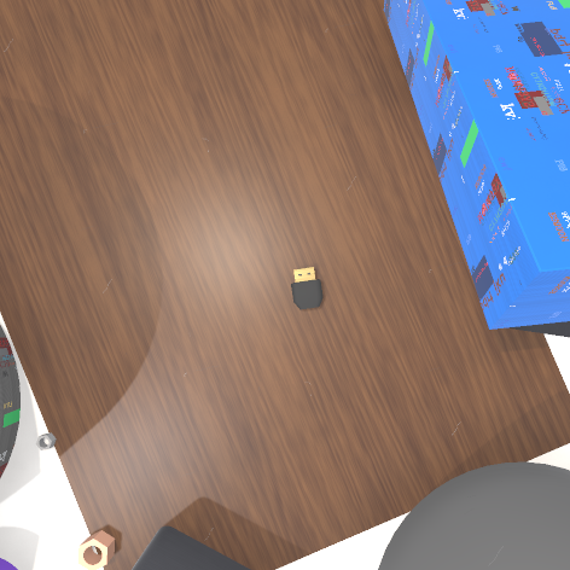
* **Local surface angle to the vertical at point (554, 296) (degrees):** 27
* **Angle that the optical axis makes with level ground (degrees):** 85
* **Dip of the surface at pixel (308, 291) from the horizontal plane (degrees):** 0
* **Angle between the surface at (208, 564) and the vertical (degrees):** 0
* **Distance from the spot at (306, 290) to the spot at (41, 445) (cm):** 21.2
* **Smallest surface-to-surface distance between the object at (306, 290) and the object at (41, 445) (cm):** 19.2
